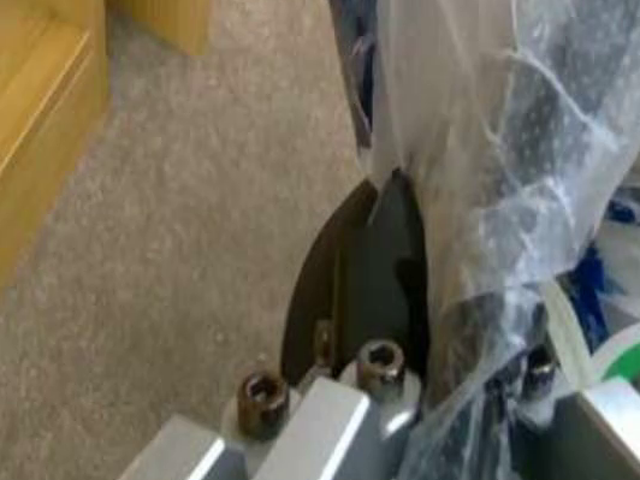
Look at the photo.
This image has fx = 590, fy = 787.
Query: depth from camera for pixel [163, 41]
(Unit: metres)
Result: 0.556 m
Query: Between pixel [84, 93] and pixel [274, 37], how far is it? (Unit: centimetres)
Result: 21.1 cm
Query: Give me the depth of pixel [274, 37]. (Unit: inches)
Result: 23.7 in
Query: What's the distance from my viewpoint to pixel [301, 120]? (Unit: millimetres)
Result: 570 mm
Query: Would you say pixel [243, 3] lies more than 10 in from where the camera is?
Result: Yes
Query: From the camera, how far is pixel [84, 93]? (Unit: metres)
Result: 0.454 m
